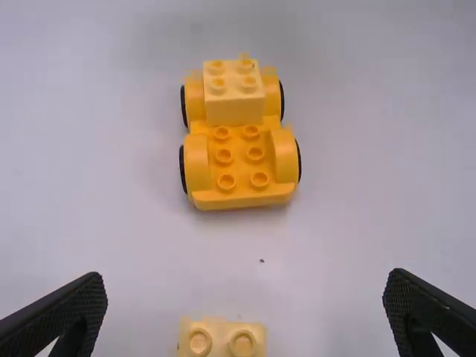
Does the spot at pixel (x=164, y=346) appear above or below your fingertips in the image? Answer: below
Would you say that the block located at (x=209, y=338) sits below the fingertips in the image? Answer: yes
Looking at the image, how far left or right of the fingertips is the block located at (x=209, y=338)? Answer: 13 mm left
